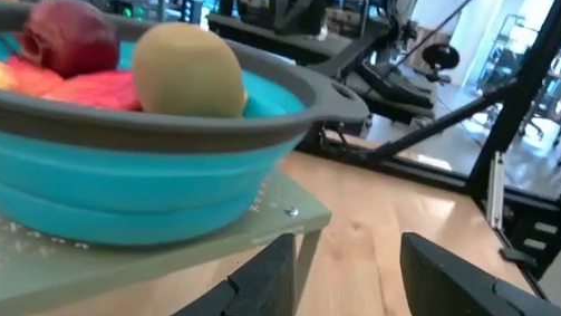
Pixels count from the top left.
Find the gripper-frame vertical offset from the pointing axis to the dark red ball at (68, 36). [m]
The up/down move of the end effector in its own frame that lines it up with the dark red ball at (68, 36) is 0.064 meters up.
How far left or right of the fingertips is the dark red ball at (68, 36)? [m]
To be in line with the dark red ball at (68, 36), the fingertips should slide 0.148 meters left.
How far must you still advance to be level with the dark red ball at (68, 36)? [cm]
The dark red ball at (68, 36) lies ahead of the gripper tips, along the gripper axis, by 12.0 centimeters.
